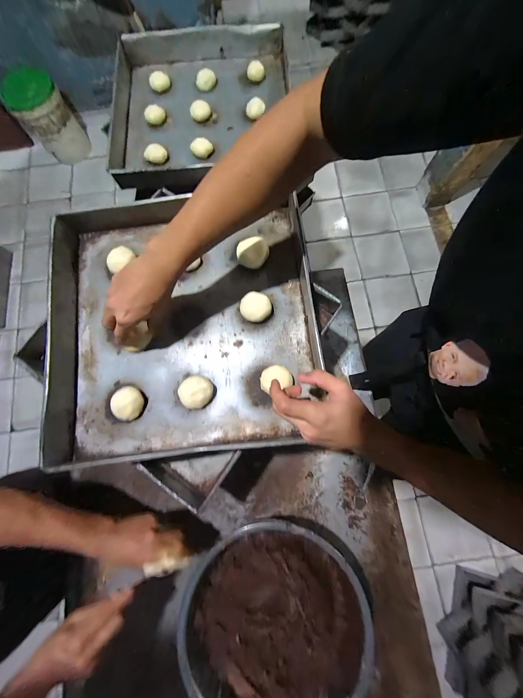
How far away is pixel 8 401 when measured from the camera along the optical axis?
1.549m

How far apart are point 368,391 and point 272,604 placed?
0.498m

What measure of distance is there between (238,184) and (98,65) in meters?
2.652

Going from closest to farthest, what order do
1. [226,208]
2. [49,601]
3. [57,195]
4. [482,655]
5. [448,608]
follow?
[226,208], [49,601], [482,655], [448,608], [57,195]

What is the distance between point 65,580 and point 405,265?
6.846ft

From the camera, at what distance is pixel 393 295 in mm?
1629

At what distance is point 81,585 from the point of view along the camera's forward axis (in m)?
0.719

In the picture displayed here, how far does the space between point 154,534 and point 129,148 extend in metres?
0.938

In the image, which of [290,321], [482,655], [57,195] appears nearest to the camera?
[290,321]

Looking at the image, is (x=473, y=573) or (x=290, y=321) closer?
(x=290, y=321)

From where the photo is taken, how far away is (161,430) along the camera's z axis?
44.7 centimetres

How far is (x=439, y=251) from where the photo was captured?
5.255 feet

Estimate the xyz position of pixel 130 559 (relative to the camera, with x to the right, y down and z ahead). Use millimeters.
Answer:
(-227, 365, 442)

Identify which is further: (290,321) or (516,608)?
(516,608)

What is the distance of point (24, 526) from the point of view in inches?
15.80

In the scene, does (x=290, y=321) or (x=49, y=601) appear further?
(x=49, y=601)

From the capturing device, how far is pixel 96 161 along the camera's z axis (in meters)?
2.042

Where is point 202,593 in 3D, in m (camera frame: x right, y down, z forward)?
(-0.131, 0.548, 0.571)

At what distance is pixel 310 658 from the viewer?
46.3cm

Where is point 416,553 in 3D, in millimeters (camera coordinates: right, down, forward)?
(789, 1041, 1297)

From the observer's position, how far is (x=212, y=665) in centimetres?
49.7

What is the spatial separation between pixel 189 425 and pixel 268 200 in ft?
1.219

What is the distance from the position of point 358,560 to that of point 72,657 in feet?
1.814
